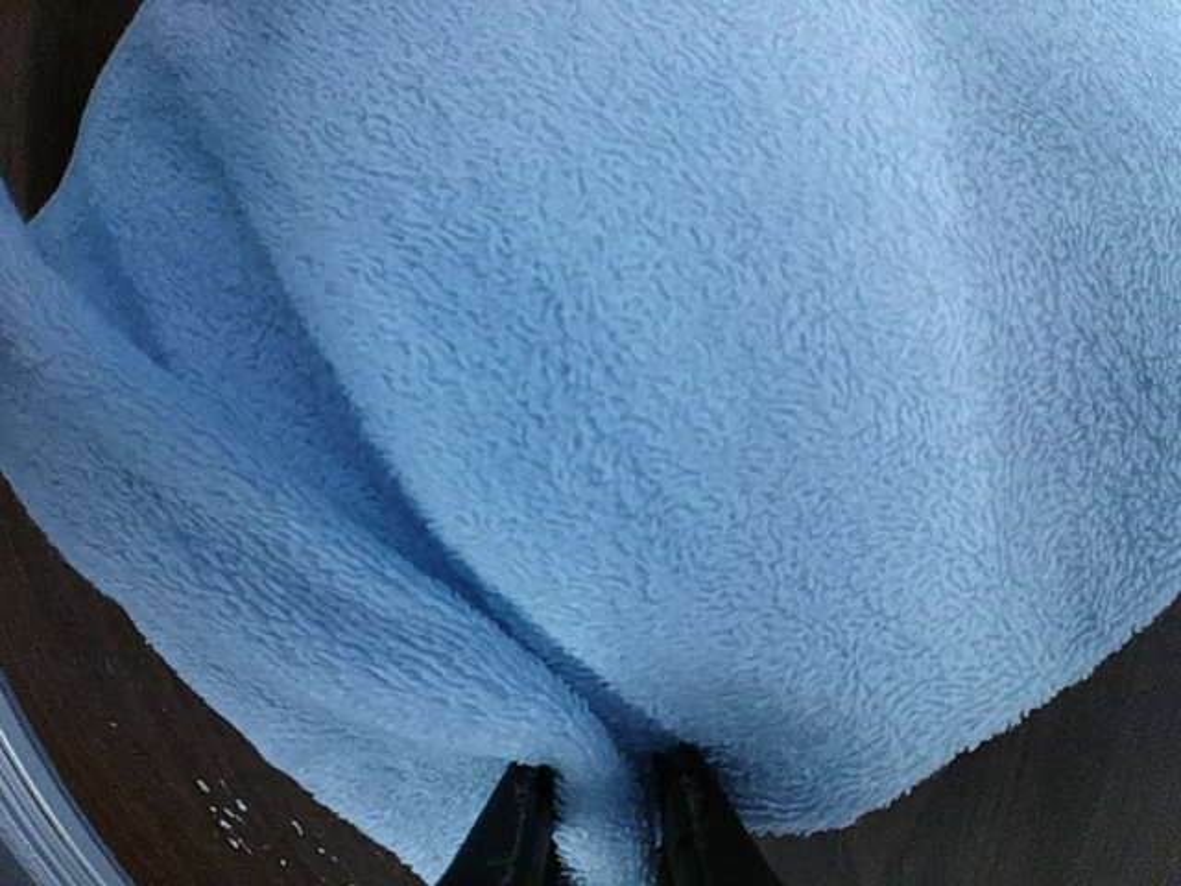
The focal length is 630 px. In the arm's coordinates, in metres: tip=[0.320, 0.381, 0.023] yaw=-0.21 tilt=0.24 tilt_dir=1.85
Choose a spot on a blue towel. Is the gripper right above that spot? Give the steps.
Blue towel: at (567, 386)
Where the gripper would land: (609, 774)
Gap right in the image ≈ -0.004 m
Gap up in the image ≈ 0.063 m
Image right, in the arm's axes = (cos(yaw), sin(yaw)) = (cos(-0.21), sin(-0.21)) = (0.978, -0.208)
Image up, in the arm's axes = (-sin(yaw), cos(yaw)) = (0.208, 0.978)
Move = gap right × image right + gap up × image up = -0.004 × (0.978, -0.208) + 0.063 × (0.208, 0.978) = (0.009, 0.062) m
Target = tip + move = (0.320, 0.381) + (0.009, 0.062) = (0.329, 0.443) m
Length of the move = √(0.009² + 0.062²) = 0.063 m
Lined up (within 0.02 m)? 0.063 ≥ 0.02, so no
